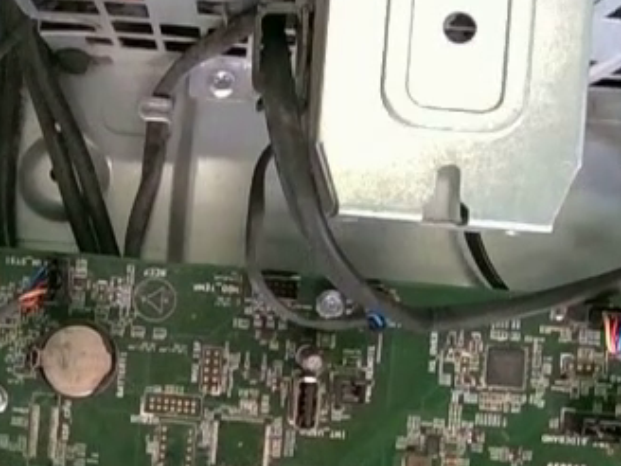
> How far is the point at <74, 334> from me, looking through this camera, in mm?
203 mm
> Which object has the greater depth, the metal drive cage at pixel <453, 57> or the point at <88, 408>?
the point at <88, 408>
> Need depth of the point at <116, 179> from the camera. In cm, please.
23.0 cm
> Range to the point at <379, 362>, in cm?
21.9 cm
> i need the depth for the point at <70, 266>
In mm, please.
210 mm
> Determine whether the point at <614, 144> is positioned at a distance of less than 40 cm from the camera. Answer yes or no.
yes
